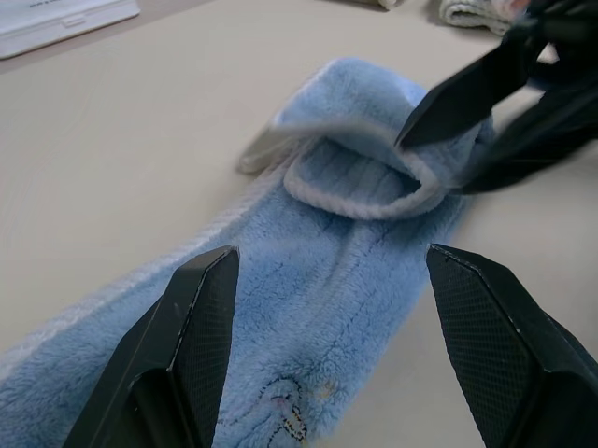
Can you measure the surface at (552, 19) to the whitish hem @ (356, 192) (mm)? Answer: ~110 millimetres
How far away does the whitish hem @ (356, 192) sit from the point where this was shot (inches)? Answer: Roughly 7.8 inches.
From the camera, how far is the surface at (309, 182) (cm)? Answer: 20.4 centimetres, roughly.
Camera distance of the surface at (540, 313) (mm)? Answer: It's 67 millimetres away.
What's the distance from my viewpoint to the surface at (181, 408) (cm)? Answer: Looks like 6.1 centimetres.
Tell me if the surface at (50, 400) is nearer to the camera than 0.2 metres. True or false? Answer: true
